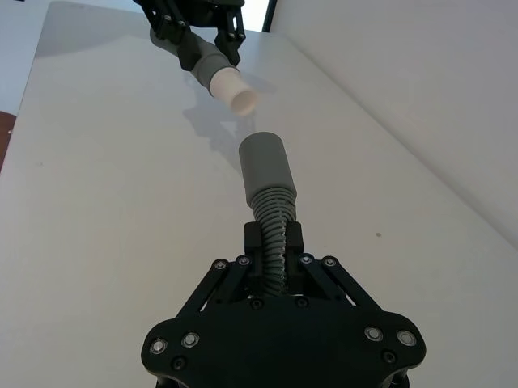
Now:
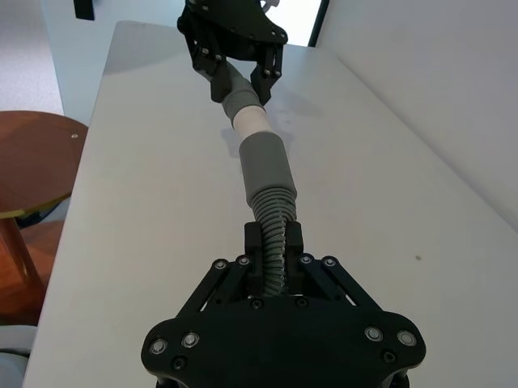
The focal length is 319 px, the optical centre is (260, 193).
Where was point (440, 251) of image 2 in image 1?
[404, 228]
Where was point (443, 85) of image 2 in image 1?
[396, 66]
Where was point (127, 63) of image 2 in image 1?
[64, 46]
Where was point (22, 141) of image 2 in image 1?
out of view
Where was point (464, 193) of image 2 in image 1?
[422, 170]
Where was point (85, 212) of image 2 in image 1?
[18, 209]
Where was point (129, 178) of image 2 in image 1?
[70, 169]
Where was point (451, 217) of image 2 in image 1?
[411, 193]
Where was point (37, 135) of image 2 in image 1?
out of view
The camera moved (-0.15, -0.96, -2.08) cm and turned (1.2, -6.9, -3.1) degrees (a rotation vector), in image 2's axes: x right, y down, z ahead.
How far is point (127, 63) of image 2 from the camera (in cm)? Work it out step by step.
In image 1: (64, 46)
Lens distortion: small
Corrected for the turn = (64, 46) rotated by (-1.2, 6.9, 3.1) degrees = (122, 54)
Disparity in y = 54 - 63 = -9 px, too small to triangulate
Depth ≈ 61.6 cm
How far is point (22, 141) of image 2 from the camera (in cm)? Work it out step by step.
In image 1: out of view, so can't triangulate
Depth ≈ 96.5 cm
